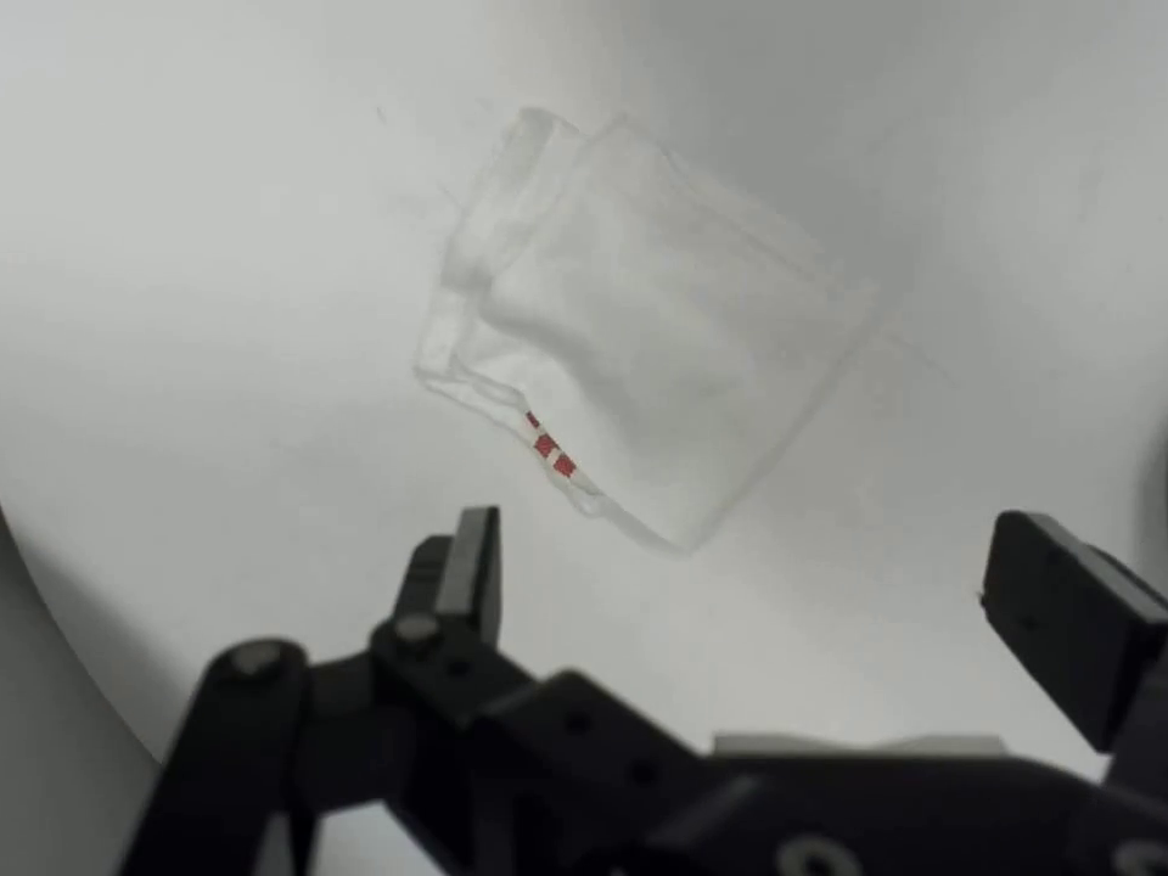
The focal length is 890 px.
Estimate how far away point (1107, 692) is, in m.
0.129
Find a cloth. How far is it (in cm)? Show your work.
Location: (683, 327)
Edges: (462, 215), (793, 438)
Span in the image = √((793 − 462)² + (438 − 215)²) = 399 px
True span ≈ 18.8 cm
Depth = focal length × true span ÷ span in the image = 890 × 18.8 ÷ 399 = 41.9 cm
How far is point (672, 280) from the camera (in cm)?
41.0
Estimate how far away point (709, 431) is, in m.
0.435
